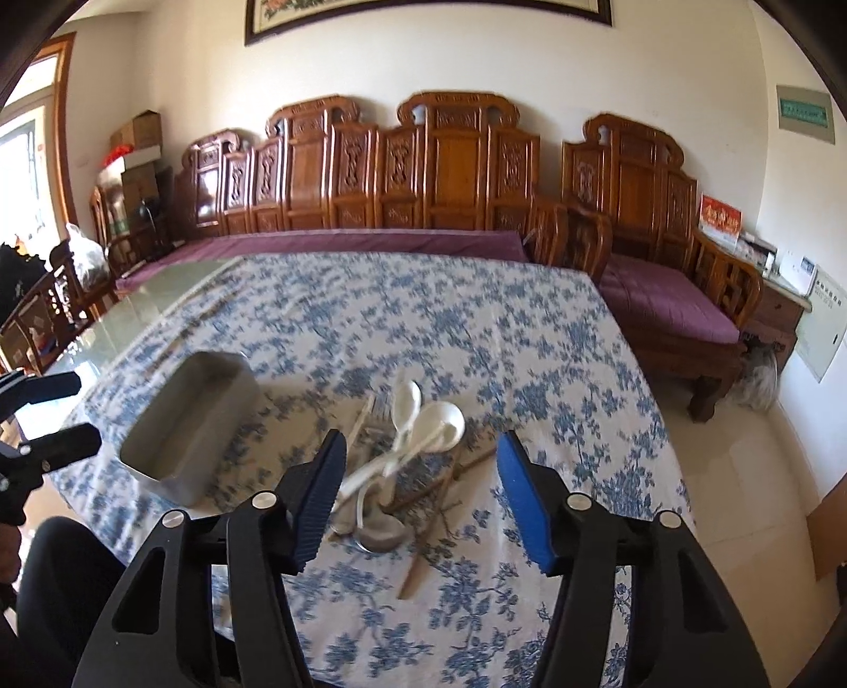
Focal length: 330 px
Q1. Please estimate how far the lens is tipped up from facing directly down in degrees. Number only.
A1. 54

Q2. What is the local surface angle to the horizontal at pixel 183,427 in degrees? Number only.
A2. 1

